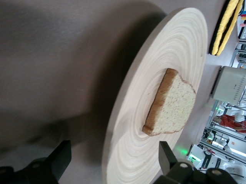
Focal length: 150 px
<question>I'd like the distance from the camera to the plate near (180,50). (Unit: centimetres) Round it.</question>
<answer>25</answer>
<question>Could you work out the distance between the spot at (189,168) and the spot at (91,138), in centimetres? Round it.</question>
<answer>11</answer>
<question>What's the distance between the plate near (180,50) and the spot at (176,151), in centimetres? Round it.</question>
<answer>58</answer>
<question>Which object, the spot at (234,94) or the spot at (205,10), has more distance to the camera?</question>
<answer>spot at (234,94)</answer>
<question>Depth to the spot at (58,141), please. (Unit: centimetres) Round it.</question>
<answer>14</answer>
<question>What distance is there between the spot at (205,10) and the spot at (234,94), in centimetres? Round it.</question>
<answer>87</answer>
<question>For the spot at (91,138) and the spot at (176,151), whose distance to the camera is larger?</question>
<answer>spot at (176,151)</answer>
